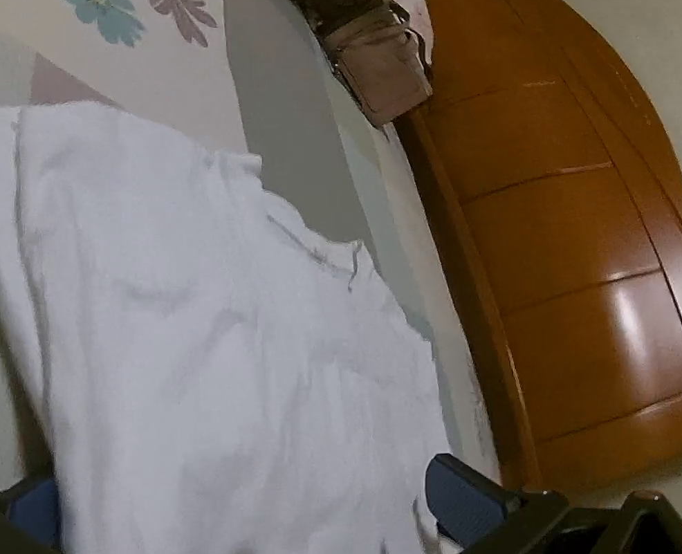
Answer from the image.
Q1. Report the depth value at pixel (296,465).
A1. 22.3 cm

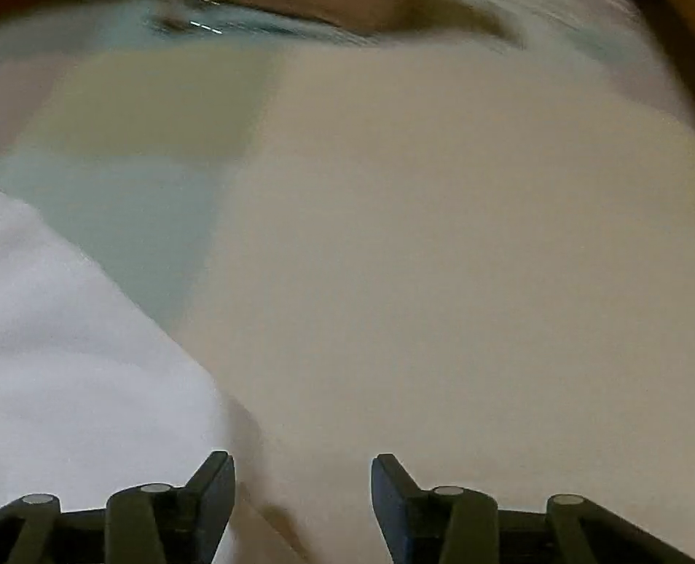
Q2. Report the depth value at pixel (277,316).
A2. 22.7 cm

